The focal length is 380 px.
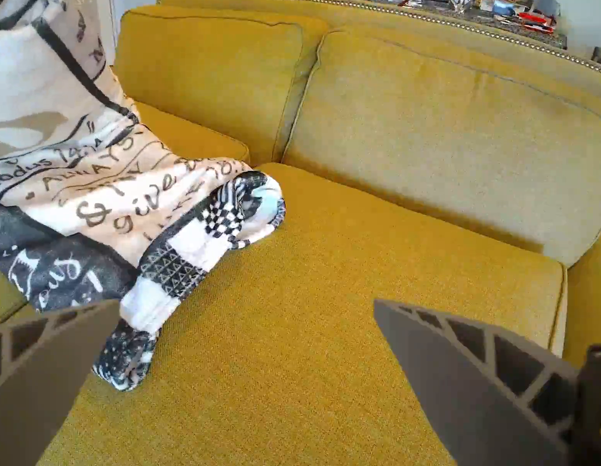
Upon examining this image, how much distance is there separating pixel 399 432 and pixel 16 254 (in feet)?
1.451

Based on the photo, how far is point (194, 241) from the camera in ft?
1.377

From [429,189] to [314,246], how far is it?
29.6cm

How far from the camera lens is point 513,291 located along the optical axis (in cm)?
51.3

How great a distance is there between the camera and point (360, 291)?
0.471 metres

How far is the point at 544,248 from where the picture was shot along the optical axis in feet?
2.185

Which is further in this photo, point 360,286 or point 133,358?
point 360,286

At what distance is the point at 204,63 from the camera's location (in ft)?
2.819

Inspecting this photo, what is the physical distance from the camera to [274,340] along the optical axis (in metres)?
0.402

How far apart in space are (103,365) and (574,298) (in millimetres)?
707

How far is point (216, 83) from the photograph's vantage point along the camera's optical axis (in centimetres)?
85.4

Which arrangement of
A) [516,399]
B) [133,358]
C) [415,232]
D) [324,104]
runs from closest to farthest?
1. [516,399]
2. [133,358]
3. [415,232]
4. [324,104]

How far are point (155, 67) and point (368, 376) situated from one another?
91.6 cm

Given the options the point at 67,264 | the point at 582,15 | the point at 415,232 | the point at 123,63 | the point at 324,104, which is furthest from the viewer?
the point at 582,15

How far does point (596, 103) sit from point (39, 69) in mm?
867

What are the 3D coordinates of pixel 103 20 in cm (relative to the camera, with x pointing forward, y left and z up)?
(310.7, 185.5, 203.4)

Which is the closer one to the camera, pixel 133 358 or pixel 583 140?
pixel 133 358

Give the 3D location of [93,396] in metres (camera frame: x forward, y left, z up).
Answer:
(0.332, 0.194, -0.161)

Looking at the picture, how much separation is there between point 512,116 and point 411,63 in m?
0.210

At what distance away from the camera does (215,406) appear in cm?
34.0

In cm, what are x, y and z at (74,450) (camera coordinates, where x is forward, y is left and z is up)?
(29.9, 19.8, -20.0)

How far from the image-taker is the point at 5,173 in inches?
14.90

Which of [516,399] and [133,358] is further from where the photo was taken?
[133,358]
